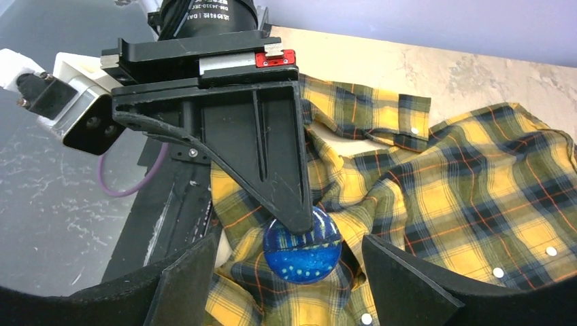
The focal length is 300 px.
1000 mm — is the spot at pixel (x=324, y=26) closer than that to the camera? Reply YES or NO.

YES

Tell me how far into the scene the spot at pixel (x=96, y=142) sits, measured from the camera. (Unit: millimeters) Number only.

200

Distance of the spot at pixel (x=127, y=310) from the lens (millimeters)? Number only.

65

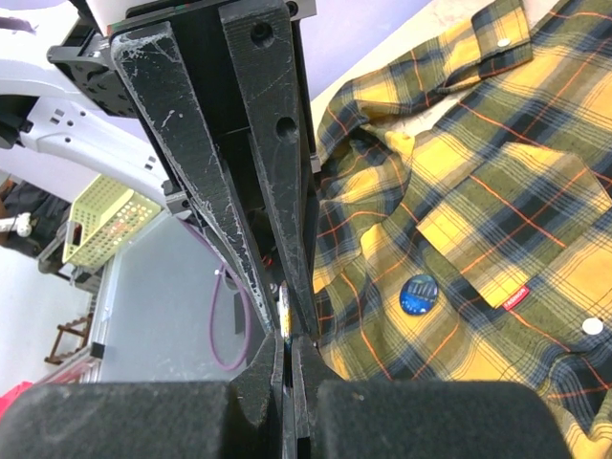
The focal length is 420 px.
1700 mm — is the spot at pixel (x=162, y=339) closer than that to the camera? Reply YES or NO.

YES

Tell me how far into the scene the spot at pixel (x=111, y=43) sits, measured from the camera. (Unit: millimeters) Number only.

134

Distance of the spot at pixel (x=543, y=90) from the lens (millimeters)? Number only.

424

